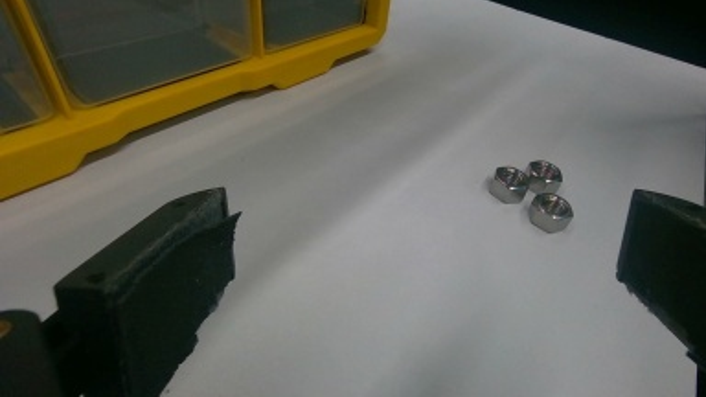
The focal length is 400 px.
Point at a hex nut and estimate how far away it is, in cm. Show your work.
Location: (545, 175)
Edge pixels: (528, 176), (561, 176)
Apparent size = 561 - 528 = 33 px
Real size ≈ 2.1 cm
Depth = focal length · real size / apparent size = 400 · 2.1 / 33 = 25.5 cm
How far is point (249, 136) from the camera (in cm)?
25.5
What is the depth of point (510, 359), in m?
0.169
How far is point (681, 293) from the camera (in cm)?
7.4
